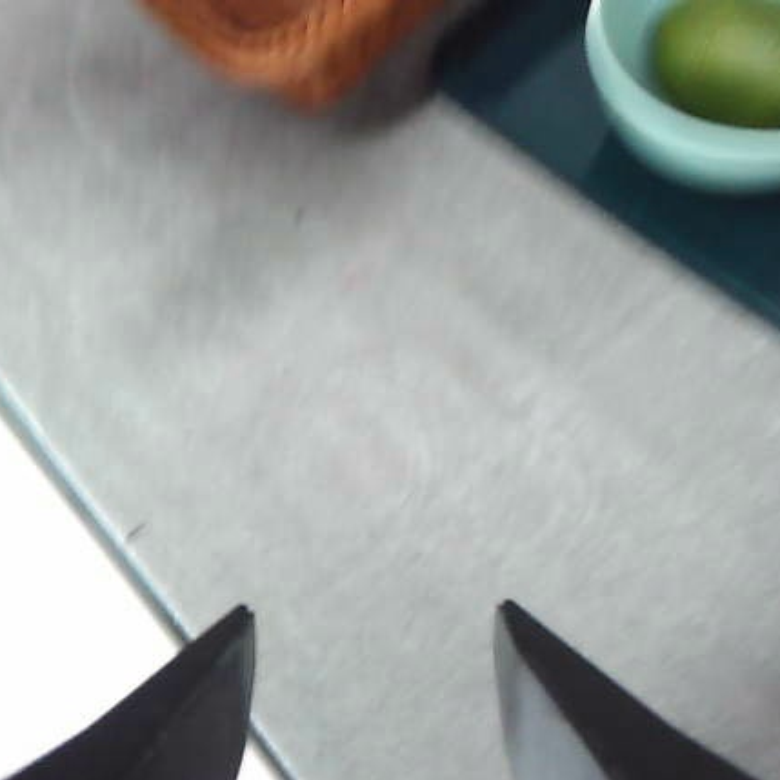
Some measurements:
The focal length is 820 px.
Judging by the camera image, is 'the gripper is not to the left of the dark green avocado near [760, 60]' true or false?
false

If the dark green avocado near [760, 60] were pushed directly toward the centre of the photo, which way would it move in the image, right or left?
left

